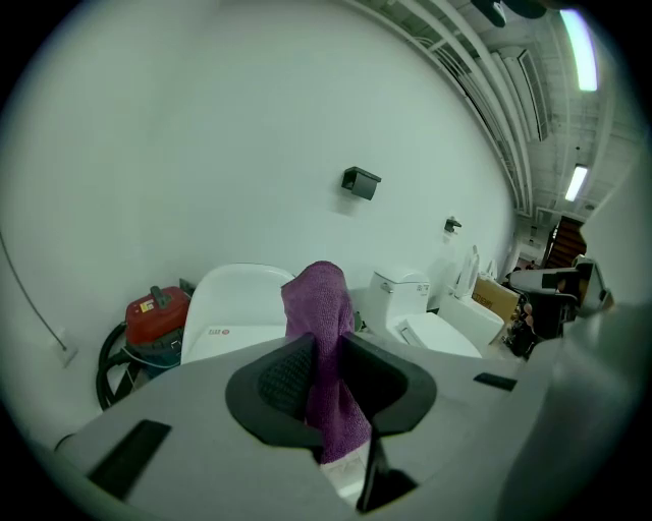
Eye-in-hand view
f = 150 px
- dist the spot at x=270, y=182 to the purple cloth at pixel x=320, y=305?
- Roughly 75.6 centimeters in a straight line.
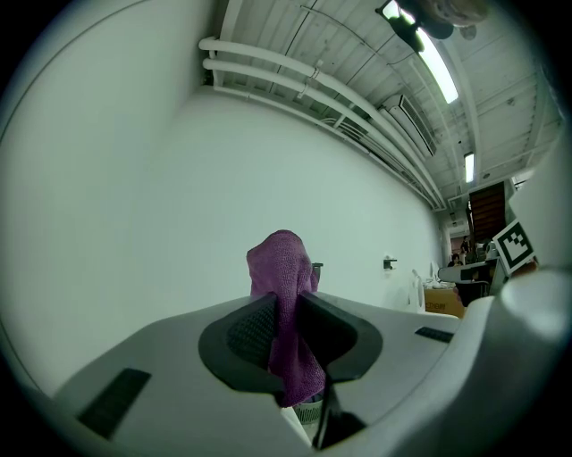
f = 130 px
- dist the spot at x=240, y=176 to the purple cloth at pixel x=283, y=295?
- Roughly 92.3 centimeters in a straight line.
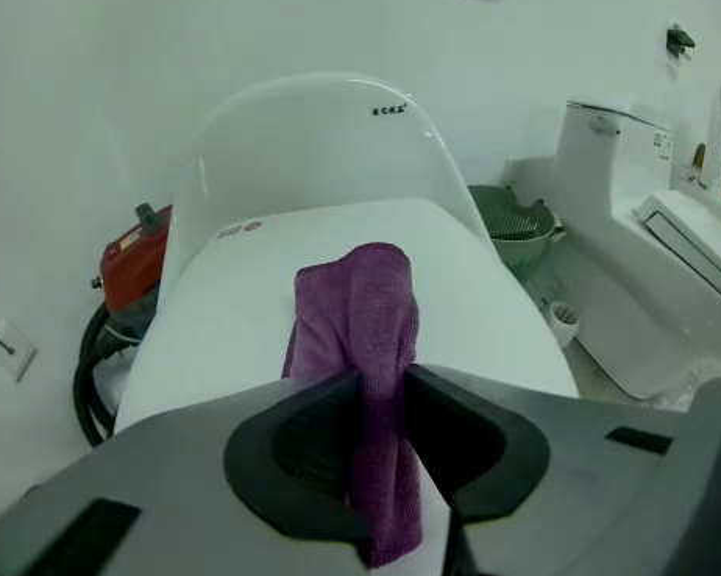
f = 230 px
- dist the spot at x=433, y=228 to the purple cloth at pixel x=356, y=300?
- Roughly 18.6 centimeters in a straight line.
